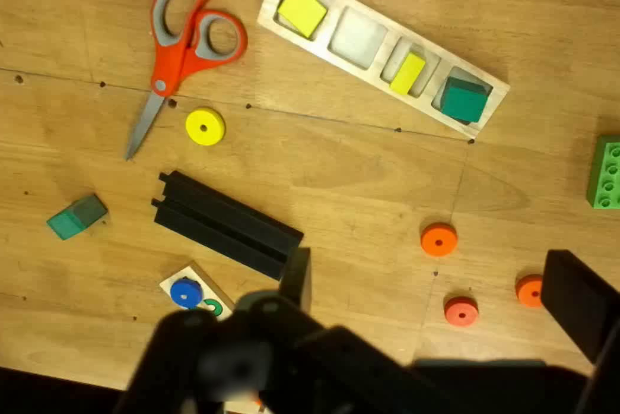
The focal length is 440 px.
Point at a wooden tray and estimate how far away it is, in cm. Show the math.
Position in the image: (381, 54)
Opposite edges: (365, 81), (397, 23)
Apparent span = √((397 − 365)² + (81 − 23)²) = 66 px
Actual span ≈ 5.3 cm
Distance from the camera = focal length × actual span / apparent span = 440 × 5.3 / 66 = 35.3 cm
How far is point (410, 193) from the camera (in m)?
0.44
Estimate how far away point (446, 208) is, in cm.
43.8
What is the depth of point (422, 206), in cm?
44.0
